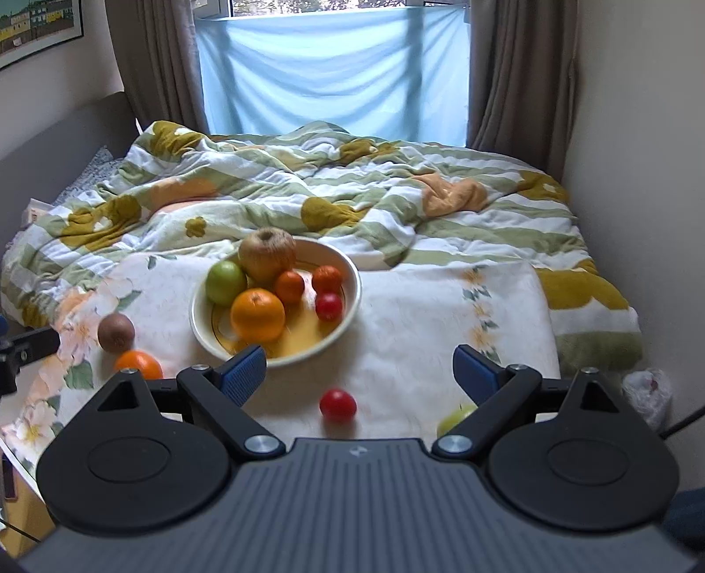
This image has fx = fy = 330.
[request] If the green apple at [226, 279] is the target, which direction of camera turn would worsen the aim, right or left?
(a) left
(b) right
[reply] (b) right
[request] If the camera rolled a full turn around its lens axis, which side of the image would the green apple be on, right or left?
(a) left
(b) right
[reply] (a) left
